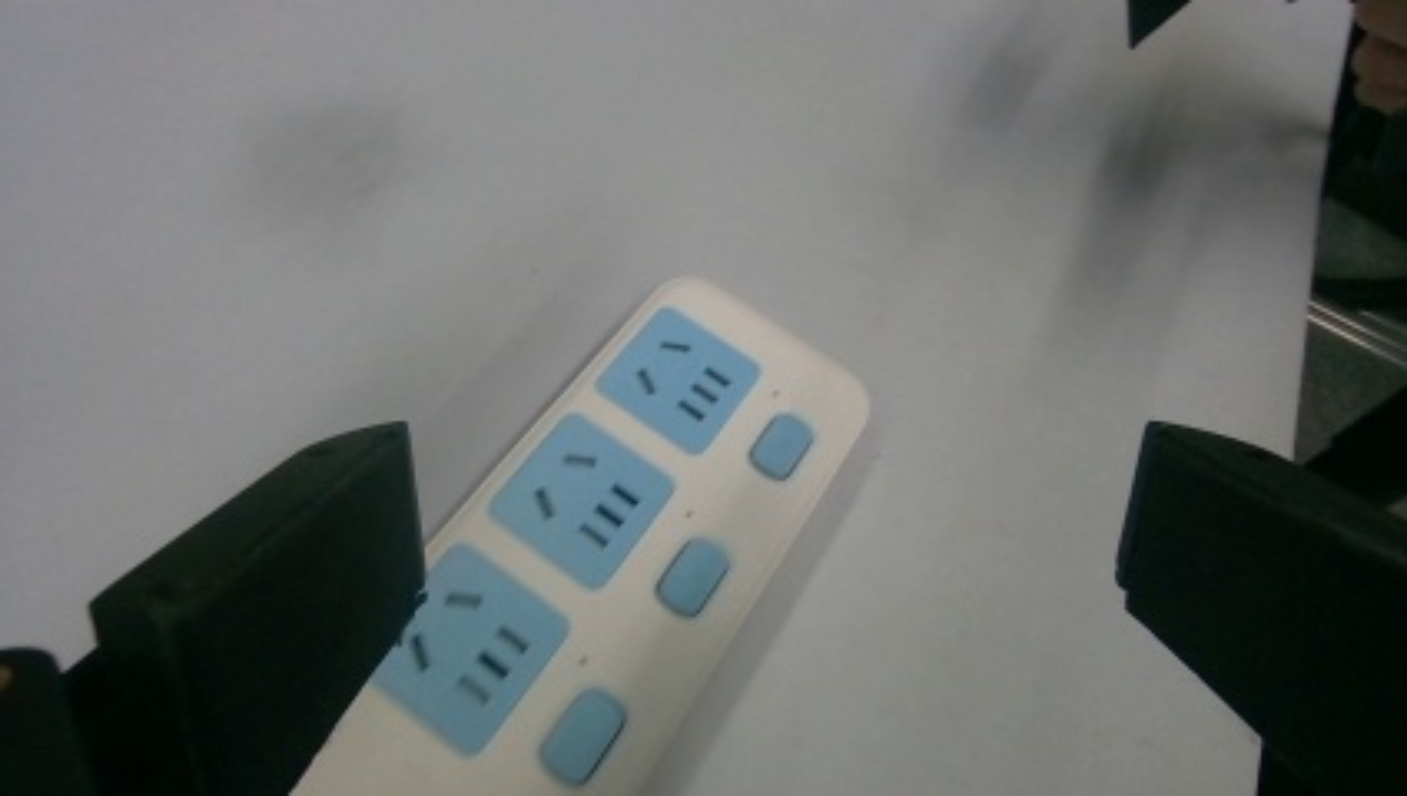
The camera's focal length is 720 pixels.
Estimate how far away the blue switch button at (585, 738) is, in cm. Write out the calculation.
Real size ≈ 1.2 cm
Edges: (558, 720), (605, 751)
Apparent size = sqrt((605 - 558)^2 + (751 - 720)^2) = 56 px
Distance = focal length * real size / apparent size = 720 * 1.2 / 56 = 15.4 cm
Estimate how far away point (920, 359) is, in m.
0.24
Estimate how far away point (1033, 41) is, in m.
0.33
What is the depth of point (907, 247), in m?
0.26
